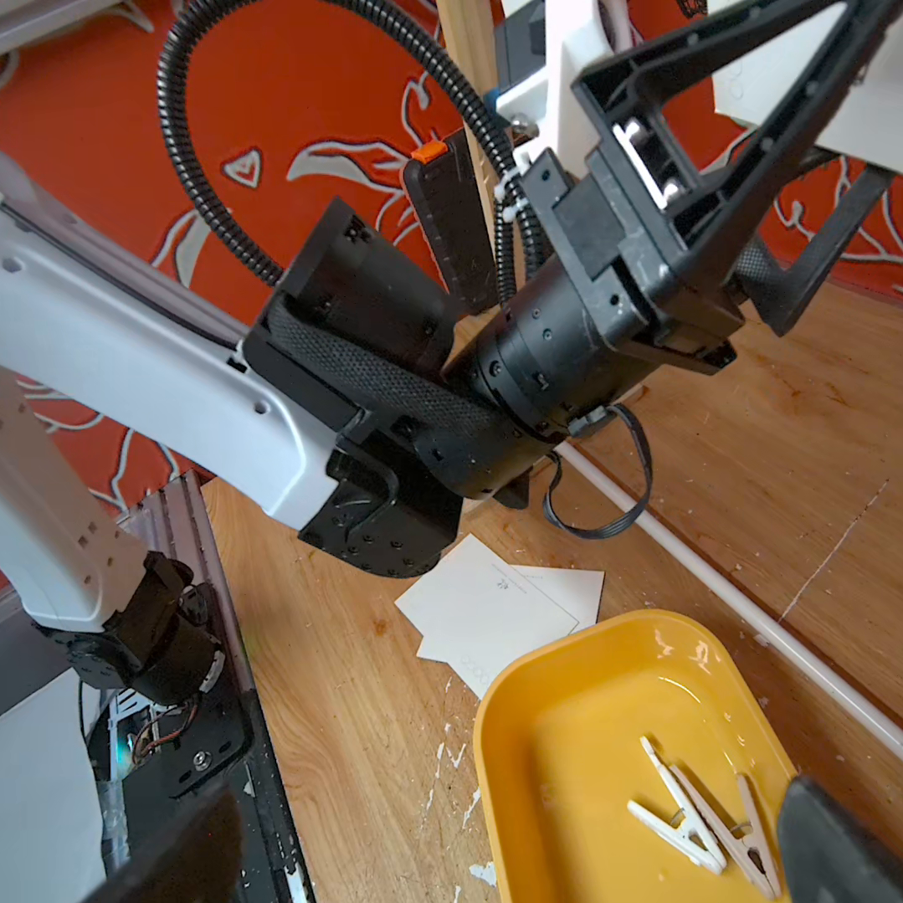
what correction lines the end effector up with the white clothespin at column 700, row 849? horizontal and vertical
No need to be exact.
Jog 4 inches to the right and 9 inches down.

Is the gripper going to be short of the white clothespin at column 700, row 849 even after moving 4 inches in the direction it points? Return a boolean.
true

